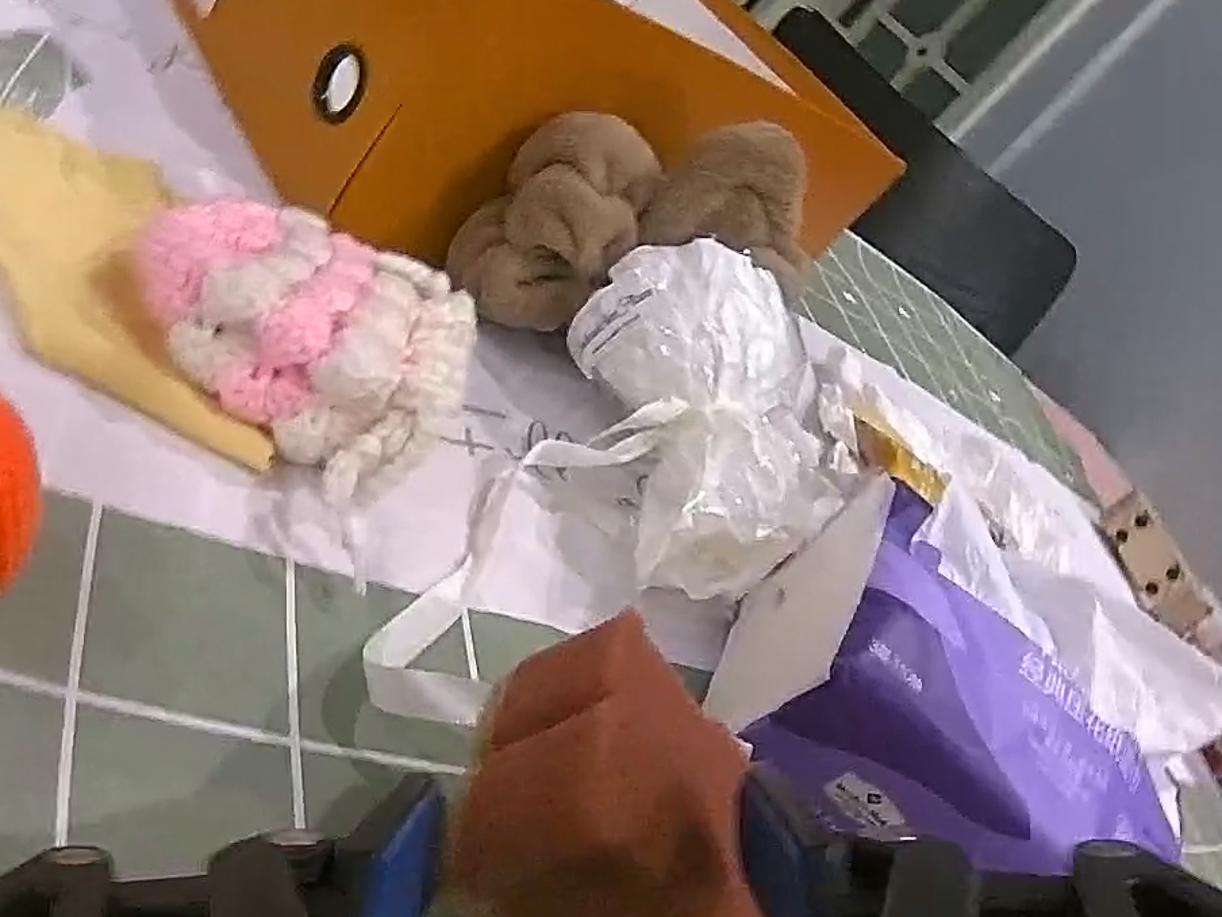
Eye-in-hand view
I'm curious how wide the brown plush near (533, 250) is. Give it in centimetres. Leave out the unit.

4.0

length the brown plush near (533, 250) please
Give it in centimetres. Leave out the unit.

7.7

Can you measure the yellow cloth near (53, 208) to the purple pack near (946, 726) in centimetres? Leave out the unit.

26.1

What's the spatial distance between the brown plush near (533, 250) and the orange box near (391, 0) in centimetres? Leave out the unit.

9.2

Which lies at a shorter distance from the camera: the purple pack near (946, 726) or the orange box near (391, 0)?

purple pack

